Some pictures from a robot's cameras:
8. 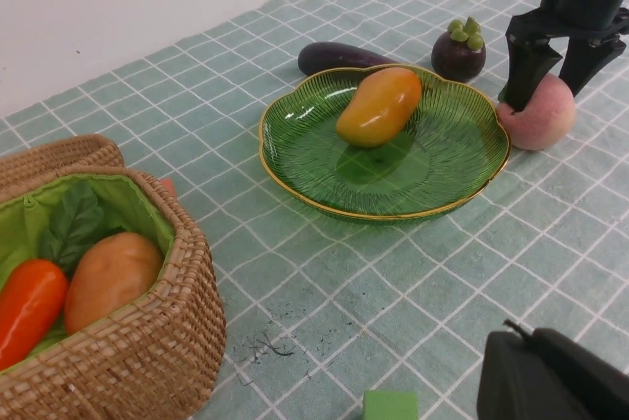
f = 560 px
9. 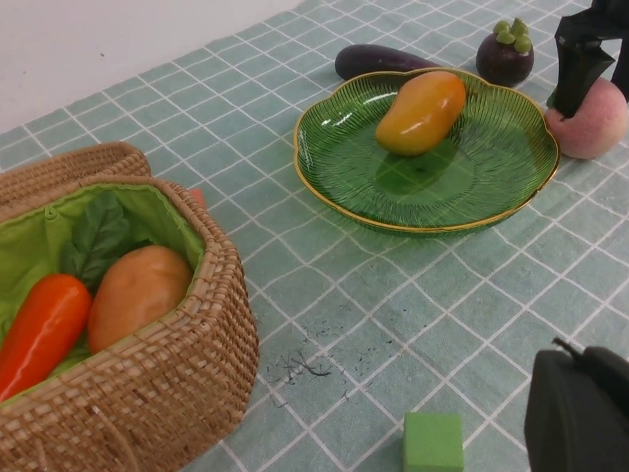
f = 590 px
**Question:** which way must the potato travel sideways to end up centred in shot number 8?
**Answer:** Right.

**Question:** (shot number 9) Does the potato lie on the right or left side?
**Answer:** Left.

